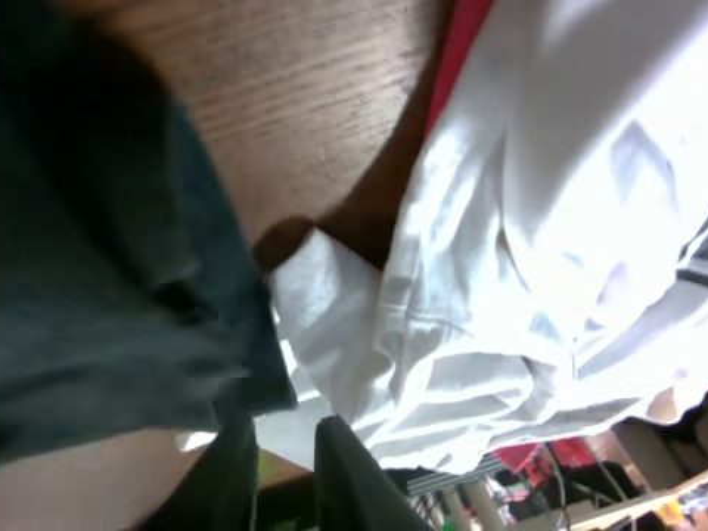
[request] left/right distance from the fingertips to the black cloth near (44, 322)
Give it in cm. No need to be exact.
[reply] 6 left
[request] Estimate how far from the lens the black cloth near (44, 322) is. Give it in cm. No need to be exact. Leave out the unit.
[reply] 11
